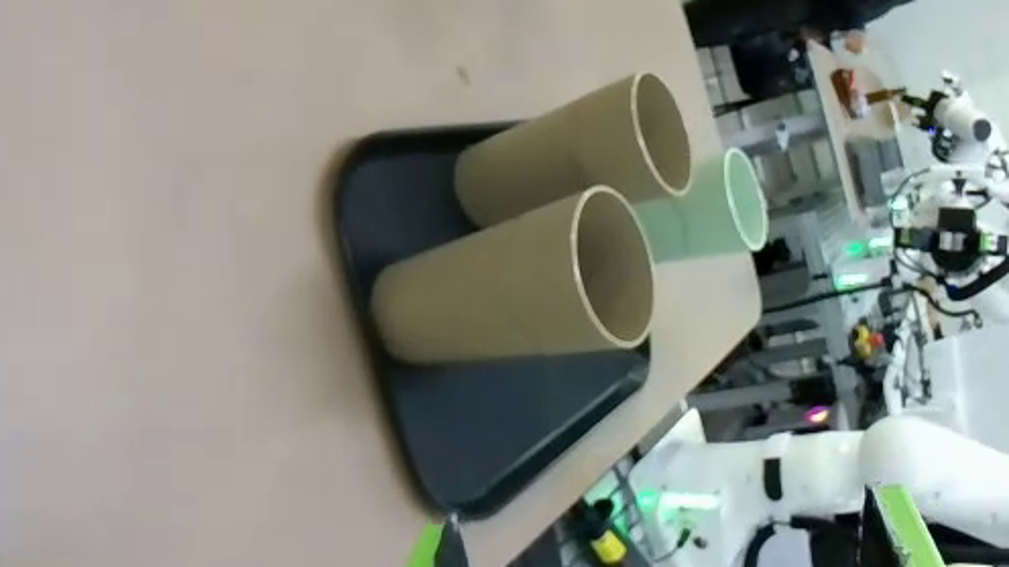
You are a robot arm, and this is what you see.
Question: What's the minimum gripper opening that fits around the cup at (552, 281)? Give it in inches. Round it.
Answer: I'd estimate 3 in.

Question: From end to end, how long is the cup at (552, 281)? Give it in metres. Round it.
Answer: That's around 0.15 m.

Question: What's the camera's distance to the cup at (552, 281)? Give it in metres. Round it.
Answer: Roughly 0.34 m.

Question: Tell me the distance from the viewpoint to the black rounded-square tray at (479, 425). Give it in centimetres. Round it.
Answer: It's 46 cm away.

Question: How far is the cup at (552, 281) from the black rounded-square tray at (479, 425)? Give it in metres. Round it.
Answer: Around 0.17 m, point to point.

